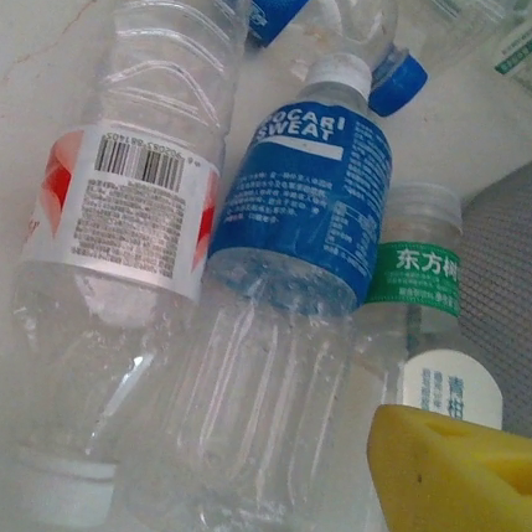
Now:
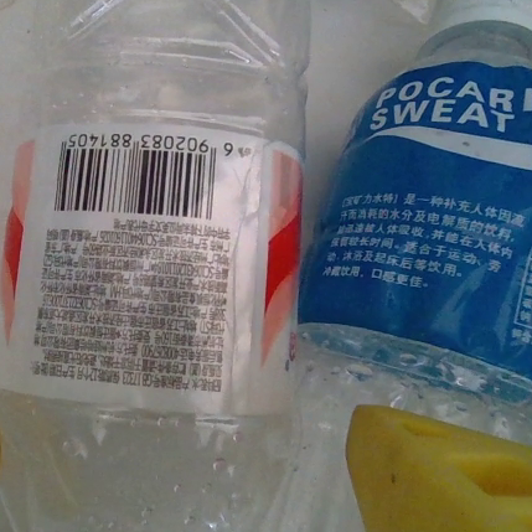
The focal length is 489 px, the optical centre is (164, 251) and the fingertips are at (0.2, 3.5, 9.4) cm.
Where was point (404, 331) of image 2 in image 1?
[265, 246]
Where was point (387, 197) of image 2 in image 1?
[261, 175]
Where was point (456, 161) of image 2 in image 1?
[299, 154]
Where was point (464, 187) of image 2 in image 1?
[302, 168]
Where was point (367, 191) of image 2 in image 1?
[251, 173]
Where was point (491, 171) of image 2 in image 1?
[317, 160]
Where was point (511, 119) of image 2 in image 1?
[331, 134]
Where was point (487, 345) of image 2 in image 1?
[310, 253]
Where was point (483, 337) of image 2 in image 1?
[308, 249]
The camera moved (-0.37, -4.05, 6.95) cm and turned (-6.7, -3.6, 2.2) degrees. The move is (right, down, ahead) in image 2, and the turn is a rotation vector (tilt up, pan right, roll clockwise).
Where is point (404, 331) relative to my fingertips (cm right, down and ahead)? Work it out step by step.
Same point in image 1: (265, 246)
Lens distortion: small
With the camera's turn undone = (265, 246) rotated by (6.7, 3.6, -2.2) degrees = (297, 183)
Shift in y = 183 - 331 = -148 px
Pixels from centre = 183 - 251 = -68 px
Depth = (focal length * move down - pixels from centre * move ahead) / shift = (489 * (-4.05) - (-68) * 6.95) / (-148) = (-1980.45 - (-472.6)) / (-148) = -1507.85 / (-148) = 10.2 cm
Right of the camera = (x - centre x) * depth / focal length = (404 - 164) * 10.2 / 489 = 5.0 cm
Down from the camera = (y - centre y) * depth / focal length = (331 - 251) * 10.2 / 489 = 1.7 cm
From the fingertips = (right, down, depth) - fingertips = (5.0, 1.7, 10.2) - (0.2, 3.5, 9.4) = (4.8, -1.8, 0.8) cm
If I closed now, would that point be between the fingertips? no
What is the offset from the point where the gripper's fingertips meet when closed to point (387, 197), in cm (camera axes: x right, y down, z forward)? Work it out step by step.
Same point in image 1: (261, 175)
Lens distortion: small
With the camera's turn undone = (261, 175) rotated by (6.7, 3.6, -2.2) degrees = (292, 109)
Shift in x = 292 - 387 = -95 px
Pixels from centre = 292 - 164 = 128 px
Depth = (focal length * move right - pixels from centre * move ahead) / shift = (489 * (-0.37) - 128 * 6.95) / (-95) = (-180.93 - 889.6) / (-95) = -1070.53 / (-95) = 11.3 cm
Right of the camera = (x - centre x) * depth / focal length = (387 - 164) * 11.3 / 489 = 5.2 cm
Down from the camera = (y - centre y) * depth / focal length = (197 - 251) * 11.3 / 489 = -1.2 cm
From the fingertips = (right, down, depth) - fingertips = (5.2, -1.2, 11.3) - (0.2, 3.5, 9.4) = (5.0, -4.7, 1.9) cm
If I closed now, would that point be between the fingertips? no
